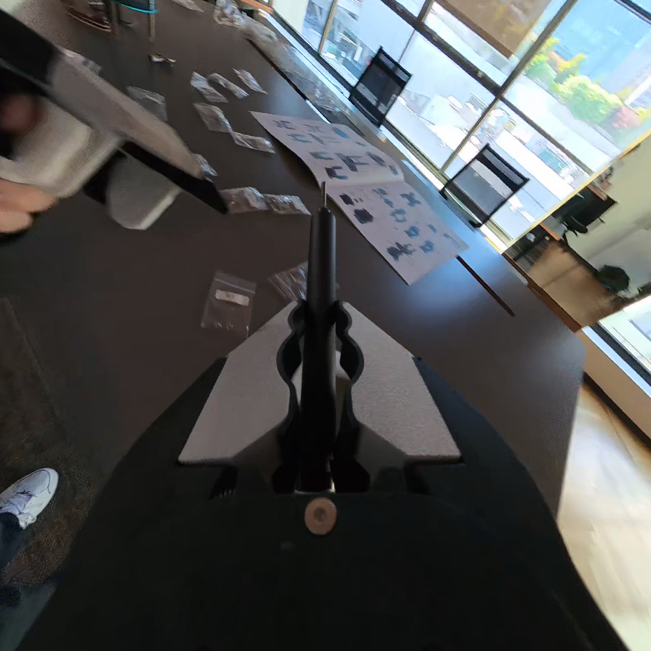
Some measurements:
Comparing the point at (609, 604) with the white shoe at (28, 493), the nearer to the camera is the white shoe at (28, 493).
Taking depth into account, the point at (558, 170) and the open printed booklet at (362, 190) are 330.8 cm apart.
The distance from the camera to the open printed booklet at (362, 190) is 50.5 cm.
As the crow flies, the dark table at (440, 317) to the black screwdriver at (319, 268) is 29.7 cm.
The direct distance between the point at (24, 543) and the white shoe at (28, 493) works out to 12.8 cm.
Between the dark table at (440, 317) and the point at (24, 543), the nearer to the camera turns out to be the dark table at (440, 317).
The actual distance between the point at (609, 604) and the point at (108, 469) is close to 264.0 cm.
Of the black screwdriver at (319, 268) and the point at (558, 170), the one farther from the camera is the point at (558, 170).
